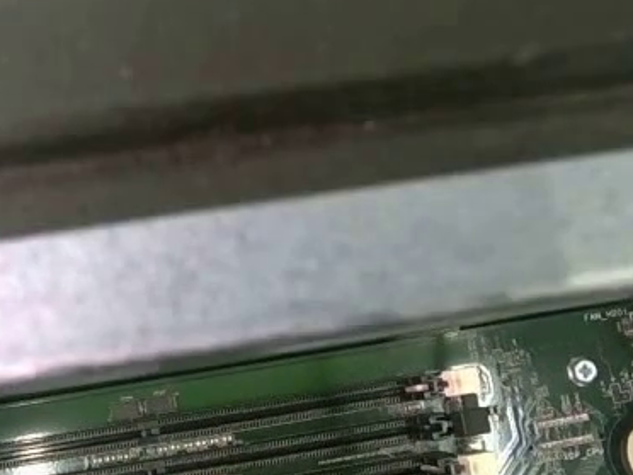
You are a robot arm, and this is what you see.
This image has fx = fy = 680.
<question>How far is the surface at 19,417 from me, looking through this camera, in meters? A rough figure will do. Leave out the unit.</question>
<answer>0.16</answer>
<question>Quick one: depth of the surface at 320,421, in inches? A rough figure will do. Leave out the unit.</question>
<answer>7</answer>
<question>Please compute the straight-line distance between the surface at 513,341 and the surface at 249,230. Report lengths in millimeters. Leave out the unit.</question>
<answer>171</answer>
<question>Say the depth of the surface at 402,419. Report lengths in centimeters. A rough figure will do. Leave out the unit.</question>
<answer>18</answer>
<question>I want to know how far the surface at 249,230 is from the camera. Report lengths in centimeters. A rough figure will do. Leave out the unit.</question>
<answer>3</answer>
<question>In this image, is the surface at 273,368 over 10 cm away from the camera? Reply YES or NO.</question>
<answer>YES</answer>
